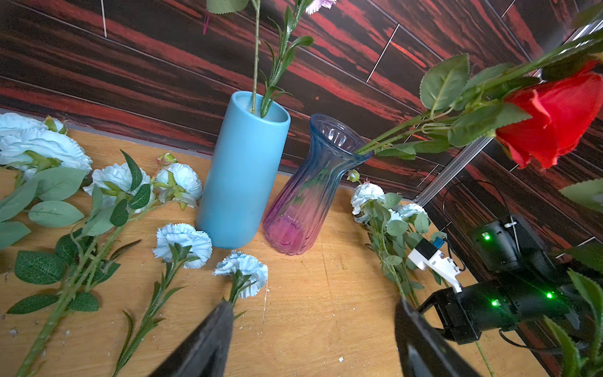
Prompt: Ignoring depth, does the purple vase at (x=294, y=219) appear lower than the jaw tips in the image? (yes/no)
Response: No.

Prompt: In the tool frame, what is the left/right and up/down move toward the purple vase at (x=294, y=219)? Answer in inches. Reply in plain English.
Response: Go 0.9 inches to the left and 4.1 inches down.

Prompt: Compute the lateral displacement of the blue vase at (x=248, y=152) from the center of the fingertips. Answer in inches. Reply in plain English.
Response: Just about 2.8 inches to the left.

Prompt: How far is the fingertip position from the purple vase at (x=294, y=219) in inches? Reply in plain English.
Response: I estimate 9.7 inches.

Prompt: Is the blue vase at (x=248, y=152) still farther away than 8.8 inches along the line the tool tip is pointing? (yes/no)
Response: no

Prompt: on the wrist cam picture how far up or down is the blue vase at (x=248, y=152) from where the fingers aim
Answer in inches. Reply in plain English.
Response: Approximately 0.6 inches up.

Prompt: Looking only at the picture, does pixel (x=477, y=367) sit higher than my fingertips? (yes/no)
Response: No.

